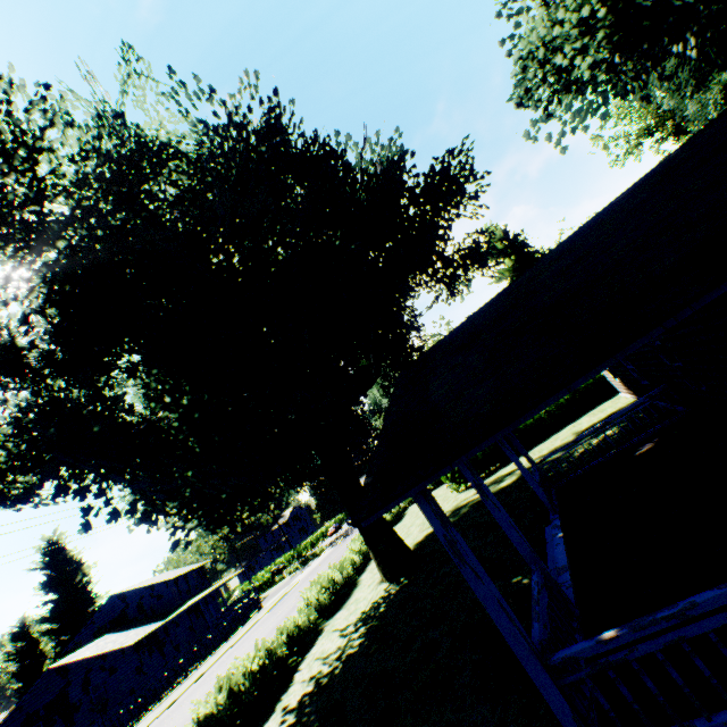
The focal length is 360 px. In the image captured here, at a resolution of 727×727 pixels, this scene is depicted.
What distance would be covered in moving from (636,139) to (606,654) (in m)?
50.1

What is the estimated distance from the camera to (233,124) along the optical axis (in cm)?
1364

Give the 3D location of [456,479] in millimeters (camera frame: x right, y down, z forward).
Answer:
(6491, 8163, 25484)

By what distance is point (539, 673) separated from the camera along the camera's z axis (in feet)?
13.3

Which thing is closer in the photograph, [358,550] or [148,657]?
[358,550]

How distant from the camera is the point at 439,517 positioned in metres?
4.56

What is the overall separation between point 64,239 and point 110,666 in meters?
38.1

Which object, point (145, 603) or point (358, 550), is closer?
point (358, 550)

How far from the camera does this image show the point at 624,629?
3.79 metres

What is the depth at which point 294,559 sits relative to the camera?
7038 centimetres

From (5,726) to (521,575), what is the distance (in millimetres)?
45526

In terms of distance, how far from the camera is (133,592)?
41094mm

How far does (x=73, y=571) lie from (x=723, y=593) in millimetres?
77152

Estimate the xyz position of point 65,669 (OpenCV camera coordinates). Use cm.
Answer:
(-2507, 2574, 3056)

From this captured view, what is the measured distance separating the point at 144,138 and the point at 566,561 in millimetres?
17672

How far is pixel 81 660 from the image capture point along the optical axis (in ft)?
99.6

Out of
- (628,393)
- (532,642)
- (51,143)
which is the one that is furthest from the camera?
(628,393)

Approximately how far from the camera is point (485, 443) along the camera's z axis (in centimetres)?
387

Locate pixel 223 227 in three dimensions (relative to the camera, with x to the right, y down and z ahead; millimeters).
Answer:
(-5068, -4904, 13133)

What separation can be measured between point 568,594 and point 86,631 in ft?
176

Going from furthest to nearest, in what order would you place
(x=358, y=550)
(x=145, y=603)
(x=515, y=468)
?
(x=145, y=603), (x=358, y=550), (x=515, y=468)

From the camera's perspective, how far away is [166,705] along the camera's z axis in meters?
22.1

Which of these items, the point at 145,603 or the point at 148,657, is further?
the point at 145,603
